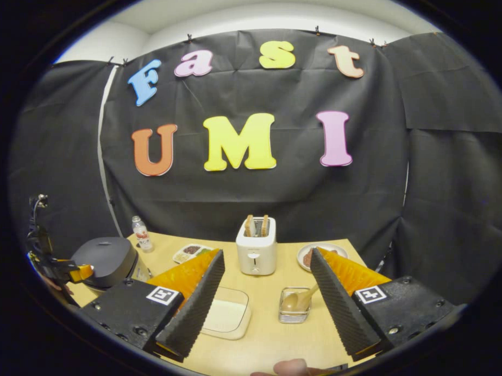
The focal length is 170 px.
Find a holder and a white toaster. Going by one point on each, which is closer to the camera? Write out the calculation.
Holder: at (294, 313), depth ~ 30.4 cm
White toaster: at (256, 246), depth ~ 49.3 cm
Comparison: 30.4 < 49.3
Answer: holder
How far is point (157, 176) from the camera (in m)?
0.827
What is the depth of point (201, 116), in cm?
79.8
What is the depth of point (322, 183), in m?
0.806
